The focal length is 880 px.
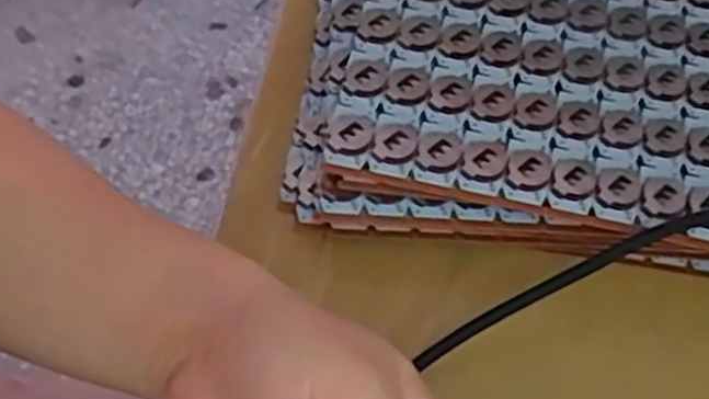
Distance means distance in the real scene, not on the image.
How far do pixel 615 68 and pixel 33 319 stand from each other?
0.253 m

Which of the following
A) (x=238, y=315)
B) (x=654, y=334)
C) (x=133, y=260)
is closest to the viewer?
(x=238, y=315)

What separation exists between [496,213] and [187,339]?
132 mm

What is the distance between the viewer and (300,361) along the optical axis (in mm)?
255

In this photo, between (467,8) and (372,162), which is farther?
(467,8)

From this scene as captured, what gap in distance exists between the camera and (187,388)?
0.285 metres

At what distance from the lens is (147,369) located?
30.5cm

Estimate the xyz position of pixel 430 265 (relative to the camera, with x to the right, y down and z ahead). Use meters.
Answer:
(0.032, 0.028, 0.373)

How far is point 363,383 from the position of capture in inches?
9.82

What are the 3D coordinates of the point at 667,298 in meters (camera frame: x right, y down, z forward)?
(0.133, 0.042, 0.370)

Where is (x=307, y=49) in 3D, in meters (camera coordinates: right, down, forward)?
(-0.023, -0.073, 0.428)

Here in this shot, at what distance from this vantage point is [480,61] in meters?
0.373

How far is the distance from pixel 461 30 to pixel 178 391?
194 mm

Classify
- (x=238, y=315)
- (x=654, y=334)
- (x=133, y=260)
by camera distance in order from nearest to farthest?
(x=238, y=315), (x=133, y=260), (x=654, y=334)

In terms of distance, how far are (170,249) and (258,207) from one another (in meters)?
0.075

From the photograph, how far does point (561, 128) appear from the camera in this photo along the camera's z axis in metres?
0.355

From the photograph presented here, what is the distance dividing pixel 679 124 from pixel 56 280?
0.831 ft

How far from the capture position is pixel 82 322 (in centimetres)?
31.4

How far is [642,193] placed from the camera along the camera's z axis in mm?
342

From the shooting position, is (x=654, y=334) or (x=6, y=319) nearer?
(x=6, y=319)

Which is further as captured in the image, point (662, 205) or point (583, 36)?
point (583, 36)

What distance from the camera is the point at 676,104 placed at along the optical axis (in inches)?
14.49

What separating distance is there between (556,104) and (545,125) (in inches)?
0.52
